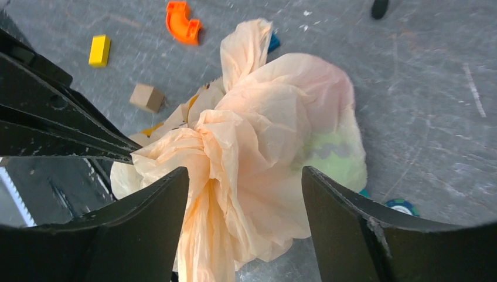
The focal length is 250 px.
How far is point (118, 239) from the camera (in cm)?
6.8
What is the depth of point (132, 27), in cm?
43.0
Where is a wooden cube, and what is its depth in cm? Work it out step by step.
Pixel: (147, 97)
Endpoints: (134, 91), (161, 104)
Apparent span = √((161 − 134)² + (104 − 91)²) = 30 px
True span ≈ 4.1 cm
Depth = focal length × true span ÷ apparent span = 250 × 4.1 ÷ 30 = 34.2 cm
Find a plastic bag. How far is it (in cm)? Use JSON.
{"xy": [263, 124], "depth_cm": 19.6}
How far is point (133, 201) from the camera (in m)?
0.091
